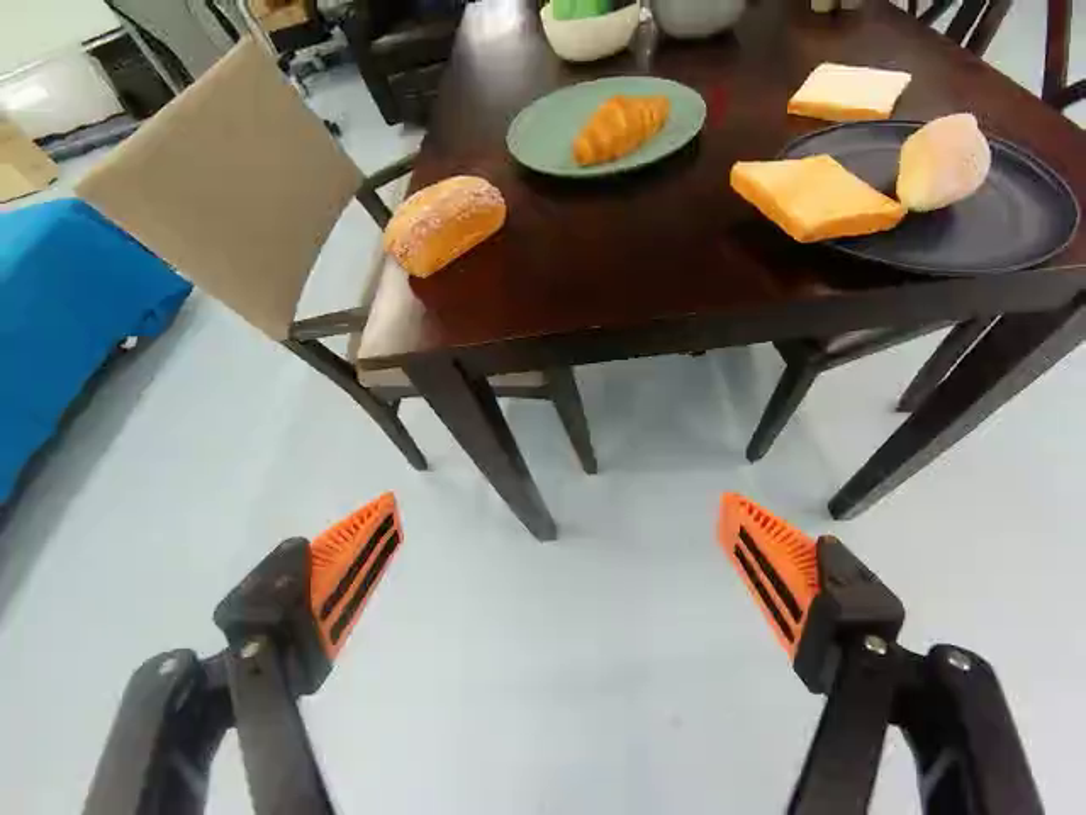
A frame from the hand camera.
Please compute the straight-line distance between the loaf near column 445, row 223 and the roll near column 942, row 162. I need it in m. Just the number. 0.437
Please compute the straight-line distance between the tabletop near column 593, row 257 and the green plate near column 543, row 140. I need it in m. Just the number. 0.246
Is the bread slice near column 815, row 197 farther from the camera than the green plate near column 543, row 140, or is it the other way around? green plate
